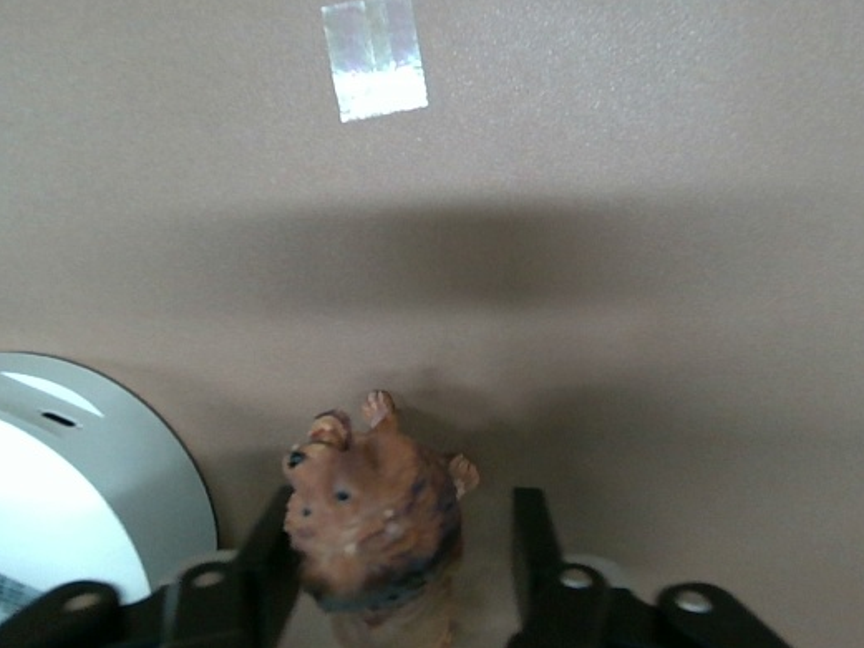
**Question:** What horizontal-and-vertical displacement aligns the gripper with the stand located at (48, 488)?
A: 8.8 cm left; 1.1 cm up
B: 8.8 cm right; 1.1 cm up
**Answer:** A: 8.8 cm left; 1.1 cm up

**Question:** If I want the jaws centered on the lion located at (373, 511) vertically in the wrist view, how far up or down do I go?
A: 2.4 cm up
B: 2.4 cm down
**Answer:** A: 2.4 cm up

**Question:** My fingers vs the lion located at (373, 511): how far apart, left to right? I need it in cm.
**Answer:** 0.3 cm left

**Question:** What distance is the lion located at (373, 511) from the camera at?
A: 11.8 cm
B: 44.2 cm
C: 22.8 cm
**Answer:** A: 11.8 cm

